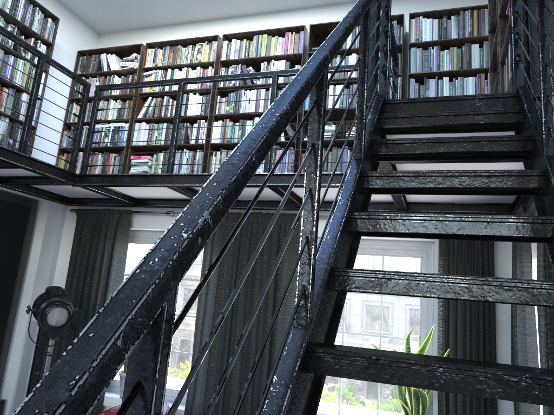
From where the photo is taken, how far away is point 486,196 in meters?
3.59

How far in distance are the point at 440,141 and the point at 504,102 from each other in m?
0.46

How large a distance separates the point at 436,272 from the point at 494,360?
75 cm

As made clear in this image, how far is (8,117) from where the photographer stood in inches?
168

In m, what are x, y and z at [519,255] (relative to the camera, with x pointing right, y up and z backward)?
(1.61, -0.45, -3.18)

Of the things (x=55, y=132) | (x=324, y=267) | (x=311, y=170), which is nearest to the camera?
(x=311, y=170)

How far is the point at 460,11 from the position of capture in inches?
160

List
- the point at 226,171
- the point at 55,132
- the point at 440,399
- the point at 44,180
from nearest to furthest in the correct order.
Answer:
1. the point at 226,171
2. the point at 440,399
3. the point at 44,180
4. the point at 55,132

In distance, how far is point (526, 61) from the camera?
6.81 ft

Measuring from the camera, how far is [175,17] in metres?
5.24

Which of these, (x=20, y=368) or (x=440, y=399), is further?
(x=20, y=368)

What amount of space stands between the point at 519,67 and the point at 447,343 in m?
2.38

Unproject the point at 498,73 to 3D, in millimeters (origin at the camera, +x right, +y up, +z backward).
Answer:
(1261, 658, -2736)

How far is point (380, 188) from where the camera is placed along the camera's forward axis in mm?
1671

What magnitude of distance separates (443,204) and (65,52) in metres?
4.21

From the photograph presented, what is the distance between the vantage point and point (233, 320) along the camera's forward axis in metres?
4.24

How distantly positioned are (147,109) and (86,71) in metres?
1.01

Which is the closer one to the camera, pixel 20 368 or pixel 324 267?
pixel 324 267

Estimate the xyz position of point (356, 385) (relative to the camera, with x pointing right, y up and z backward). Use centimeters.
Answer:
(66, -164, -400)

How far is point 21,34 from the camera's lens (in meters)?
4.52

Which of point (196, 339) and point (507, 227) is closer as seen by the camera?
point (507, 227)

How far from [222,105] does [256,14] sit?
1.17 meters

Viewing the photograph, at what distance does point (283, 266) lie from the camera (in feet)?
13.9
